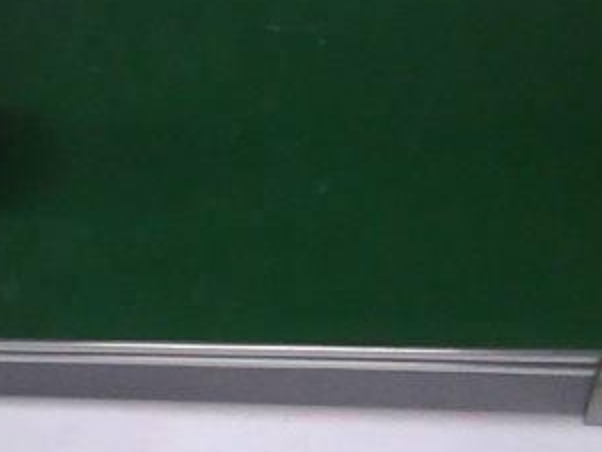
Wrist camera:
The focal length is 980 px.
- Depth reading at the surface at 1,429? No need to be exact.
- The depth is 357 mm.
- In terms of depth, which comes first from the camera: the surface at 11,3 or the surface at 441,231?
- The surface at 441,231 is closer.
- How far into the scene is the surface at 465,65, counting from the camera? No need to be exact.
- 304 mm from the camera.
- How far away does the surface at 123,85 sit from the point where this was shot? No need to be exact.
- The surface at 123,85 sits about 322 mm away.
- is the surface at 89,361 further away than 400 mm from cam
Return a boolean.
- False
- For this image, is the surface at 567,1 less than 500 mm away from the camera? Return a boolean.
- True
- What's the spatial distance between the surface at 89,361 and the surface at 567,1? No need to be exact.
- My estimate is 180 mm.
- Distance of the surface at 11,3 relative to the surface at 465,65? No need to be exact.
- About 158 mm apart.
